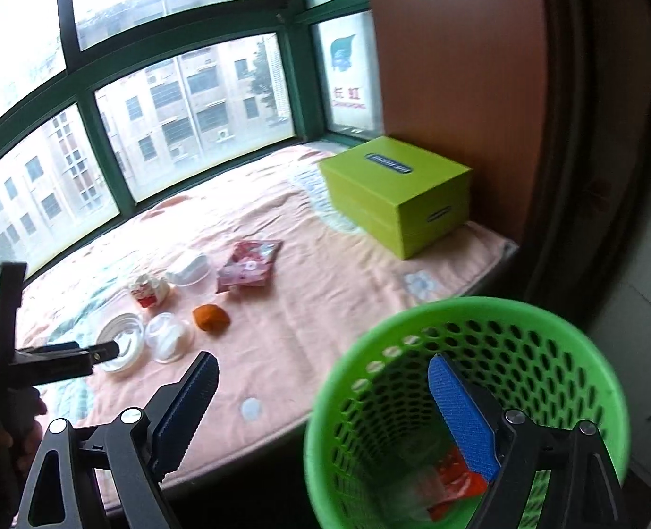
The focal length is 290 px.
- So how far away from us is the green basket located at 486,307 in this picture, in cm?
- 25.2 cm
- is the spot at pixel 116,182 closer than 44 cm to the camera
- nope
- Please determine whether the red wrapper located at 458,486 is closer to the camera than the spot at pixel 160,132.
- yep
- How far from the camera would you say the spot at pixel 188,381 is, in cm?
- 8.9 cm
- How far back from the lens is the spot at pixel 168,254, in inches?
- 19.4 in
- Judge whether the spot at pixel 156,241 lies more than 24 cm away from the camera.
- yep
